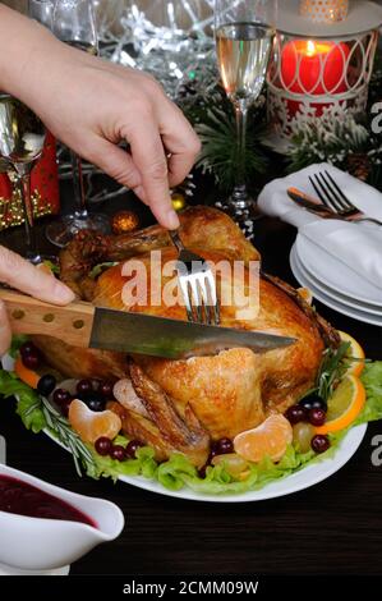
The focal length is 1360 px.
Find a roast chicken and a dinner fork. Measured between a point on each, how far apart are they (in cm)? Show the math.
Roast chicken: pixel (193, 381), depth ~ 117.6 cm
Dinner fork: pixel (196, 284), depth ~ 122.2 cm
Difference in the image plane ~ 8.4 cm
Depth difference = 122.2 - 117.6 = 4.6 cm
Total distance = sqrt(difference in the image plane**2 + depth difference**2) = sqrt(8.4**2 + 4.6**2) = 9.6 cm
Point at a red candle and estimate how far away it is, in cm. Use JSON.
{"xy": [314, 67], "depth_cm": 171.6}
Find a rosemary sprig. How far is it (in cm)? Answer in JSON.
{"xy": [68, 437], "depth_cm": 119.3}
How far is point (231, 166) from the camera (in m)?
1.706
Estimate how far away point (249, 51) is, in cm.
152.9
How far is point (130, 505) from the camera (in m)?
1.172
